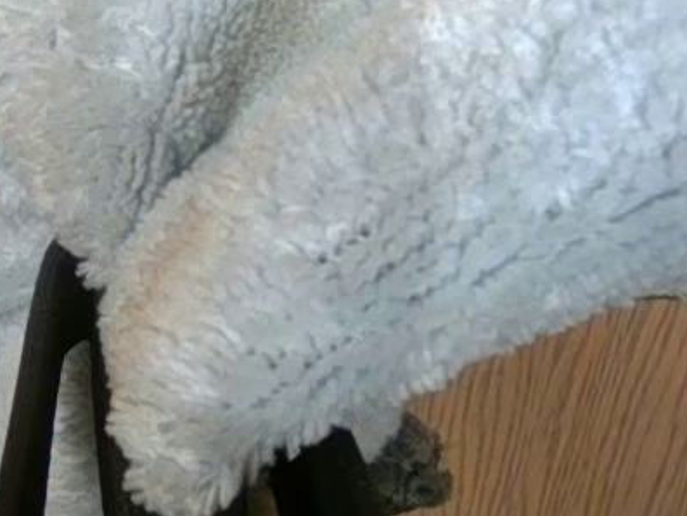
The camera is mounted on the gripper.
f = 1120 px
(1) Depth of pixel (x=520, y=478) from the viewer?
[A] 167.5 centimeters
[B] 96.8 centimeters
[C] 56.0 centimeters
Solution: [C] 56.0 centimeters
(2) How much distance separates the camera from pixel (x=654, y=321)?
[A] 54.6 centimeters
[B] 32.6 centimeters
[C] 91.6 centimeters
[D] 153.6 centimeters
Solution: [A] 54.6 centimeters
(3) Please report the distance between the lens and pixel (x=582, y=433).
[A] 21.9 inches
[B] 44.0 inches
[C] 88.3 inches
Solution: [A] 21.9 inches
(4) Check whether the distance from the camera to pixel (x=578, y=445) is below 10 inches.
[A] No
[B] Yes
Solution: [A] No
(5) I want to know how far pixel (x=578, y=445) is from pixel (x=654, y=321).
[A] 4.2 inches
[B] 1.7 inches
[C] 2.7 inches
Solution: [C] 2.7 inches
